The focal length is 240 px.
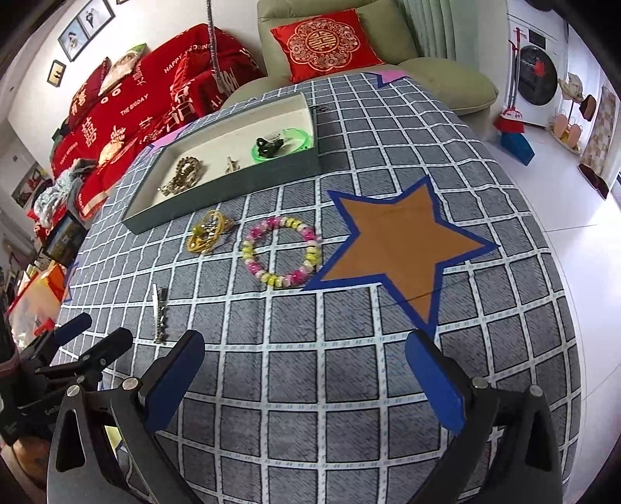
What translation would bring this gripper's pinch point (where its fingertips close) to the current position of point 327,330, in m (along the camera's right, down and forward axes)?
(0.015, 0.008, 0.030)

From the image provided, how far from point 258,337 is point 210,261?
9.4cm

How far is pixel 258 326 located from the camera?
17.3 cm

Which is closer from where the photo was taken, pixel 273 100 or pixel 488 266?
pixel 488 266

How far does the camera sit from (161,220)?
0.277 meters

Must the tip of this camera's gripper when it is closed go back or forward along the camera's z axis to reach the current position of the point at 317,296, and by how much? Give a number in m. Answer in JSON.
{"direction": "forward", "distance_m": 0.045}

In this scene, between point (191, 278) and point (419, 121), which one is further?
point (419, 121)

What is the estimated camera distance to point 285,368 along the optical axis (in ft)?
0.499

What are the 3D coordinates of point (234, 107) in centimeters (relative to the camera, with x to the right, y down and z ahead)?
(-16.9, -38.2, 46.9)

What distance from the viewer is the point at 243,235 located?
0.734ft

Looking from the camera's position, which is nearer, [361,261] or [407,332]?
[407,332]

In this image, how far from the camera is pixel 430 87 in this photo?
506 mm

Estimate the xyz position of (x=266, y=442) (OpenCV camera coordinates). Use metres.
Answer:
(-0.025, 0.120, 0.127)

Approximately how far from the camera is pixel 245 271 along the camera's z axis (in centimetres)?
20.3

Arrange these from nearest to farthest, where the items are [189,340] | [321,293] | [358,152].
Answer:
[189,340] < [321,293] < [358,152]

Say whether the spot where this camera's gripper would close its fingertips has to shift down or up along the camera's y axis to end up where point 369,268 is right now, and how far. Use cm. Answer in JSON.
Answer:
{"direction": "up", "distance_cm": 3.4}

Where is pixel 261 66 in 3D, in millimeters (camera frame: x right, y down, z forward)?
(-283, -1320, 1155)

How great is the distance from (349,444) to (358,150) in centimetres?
28.1

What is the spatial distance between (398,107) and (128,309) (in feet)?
1.541

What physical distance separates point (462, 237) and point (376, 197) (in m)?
0.086

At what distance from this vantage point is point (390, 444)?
109 mm

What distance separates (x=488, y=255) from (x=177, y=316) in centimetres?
27.8

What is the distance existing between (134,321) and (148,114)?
1746 mm

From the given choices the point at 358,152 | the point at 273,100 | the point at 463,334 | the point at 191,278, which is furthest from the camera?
the point at 273,100

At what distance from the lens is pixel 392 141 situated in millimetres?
247

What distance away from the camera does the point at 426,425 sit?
10.9 centimetres

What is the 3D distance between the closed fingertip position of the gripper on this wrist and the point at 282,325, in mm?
43
